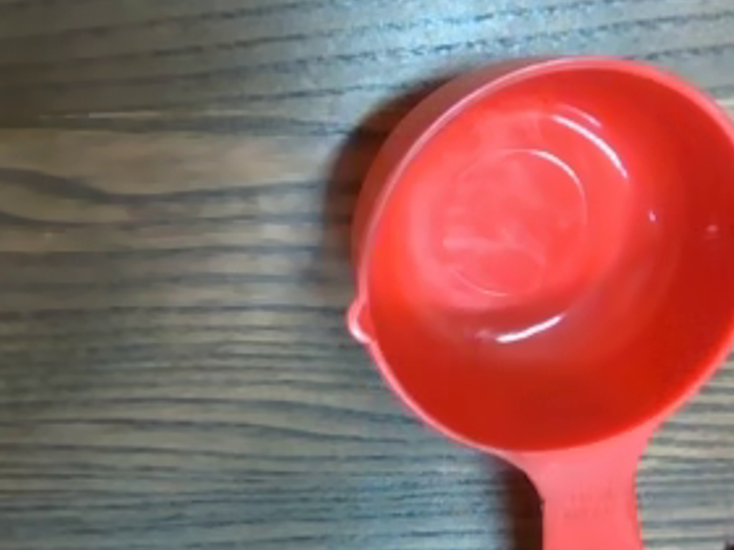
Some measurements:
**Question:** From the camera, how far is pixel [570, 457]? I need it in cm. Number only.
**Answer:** 14.2

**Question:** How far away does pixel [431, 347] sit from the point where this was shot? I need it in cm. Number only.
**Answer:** 15.0

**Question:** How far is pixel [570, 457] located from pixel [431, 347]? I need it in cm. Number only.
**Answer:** 2.9

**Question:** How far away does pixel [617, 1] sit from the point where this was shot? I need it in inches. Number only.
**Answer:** 6.1

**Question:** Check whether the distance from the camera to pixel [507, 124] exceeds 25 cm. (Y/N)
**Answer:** N.

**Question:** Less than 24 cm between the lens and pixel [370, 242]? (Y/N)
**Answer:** Y.

